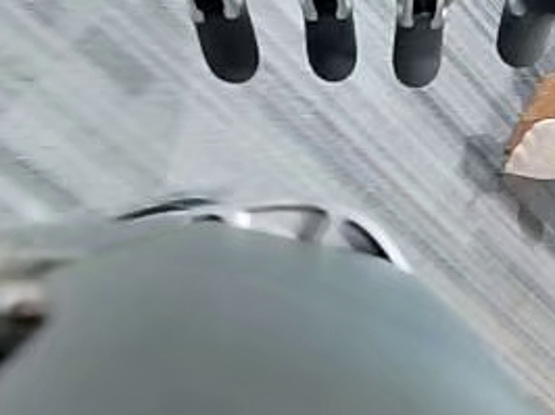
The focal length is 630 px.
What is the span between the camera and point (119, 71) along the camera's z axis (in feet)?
1.831

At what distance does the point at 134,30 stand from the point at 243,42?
0.414 meters

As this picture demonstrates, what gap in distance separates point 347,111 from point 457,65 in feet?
0.449

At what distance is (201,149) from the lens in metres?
0.581

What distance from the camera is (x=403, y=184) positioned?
0.646 m

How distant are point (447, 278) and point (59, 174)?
15.41 inches

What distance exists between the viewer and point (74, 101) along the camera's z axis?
21.64 inches

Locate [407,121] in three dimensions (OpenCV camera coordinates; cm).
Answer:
(13.5, -8.8, 63.9)

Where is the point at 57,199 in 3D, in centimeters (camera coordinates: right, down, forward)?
(-17.5, -0.9, 55.4)

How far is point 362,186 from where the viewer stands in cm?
63.9

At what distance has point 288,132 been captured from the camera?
60.9cm

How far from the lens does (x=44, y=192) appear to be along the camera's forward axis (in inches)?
21.74

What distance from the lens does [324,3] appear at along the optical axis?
17.0 cm

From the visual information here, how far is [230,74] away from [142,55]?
0.403 m

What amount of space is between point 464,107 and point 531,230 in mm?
169

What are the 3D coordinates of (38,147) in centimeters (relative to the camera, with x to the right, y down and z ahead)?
(-18.8, -5.1, 54.7)

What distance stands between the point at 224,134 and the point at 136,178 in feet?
0.273

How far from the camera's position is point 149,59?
1.849ft
